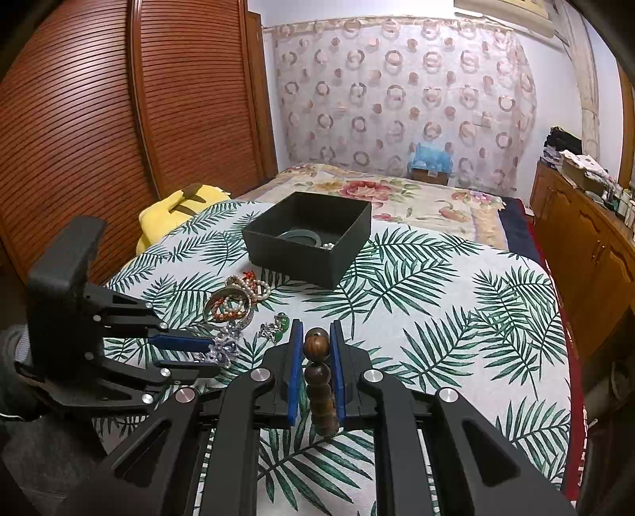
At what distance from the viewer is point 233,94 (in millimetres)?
1020

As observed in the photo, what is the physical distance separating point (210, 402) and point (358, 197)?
118.5 cm

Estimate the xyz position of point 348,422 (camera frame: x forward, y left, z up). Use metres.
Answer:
(0.066, -0.010, -0.049)

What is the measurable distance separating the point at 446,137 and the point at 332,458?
2155mm

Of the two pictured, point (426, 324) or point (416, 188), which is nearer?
point (426, 324)

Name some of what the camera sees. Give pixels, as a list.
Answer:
- pale green bangle [299, 237]

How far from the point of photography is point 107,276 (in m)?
0.701

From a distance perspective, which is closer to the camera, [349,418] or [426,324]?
[349,418]

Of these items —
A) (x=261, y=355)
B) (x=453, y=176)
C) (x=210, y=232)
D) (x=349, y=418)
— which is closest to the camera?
(x=349, y=418)

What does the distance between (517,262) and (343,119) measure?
2035mm

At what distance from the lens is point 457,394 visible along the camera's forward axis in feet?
0.207

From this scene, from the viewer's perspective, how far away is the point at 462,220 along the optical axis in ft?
3.039

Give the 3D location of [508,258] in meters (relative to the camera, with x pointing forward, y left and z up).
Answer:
(0.283, -0.288, 0.014)

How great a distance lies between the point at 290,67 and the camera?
1.680 metres

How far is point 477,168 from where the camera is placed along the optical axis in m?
1.569

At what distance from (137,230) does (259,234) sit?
0.859 metres

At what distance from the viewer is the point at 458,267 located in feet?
0.935

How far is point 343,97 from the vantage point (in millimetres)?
1720
